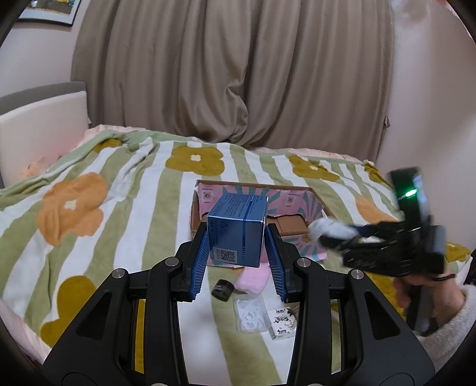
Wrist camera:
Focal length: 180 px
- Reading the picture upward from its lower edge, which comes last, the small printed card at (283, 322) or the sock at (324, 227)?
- the sock
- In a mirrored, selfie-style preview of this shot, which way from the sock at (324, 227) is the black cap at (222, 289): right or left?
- right
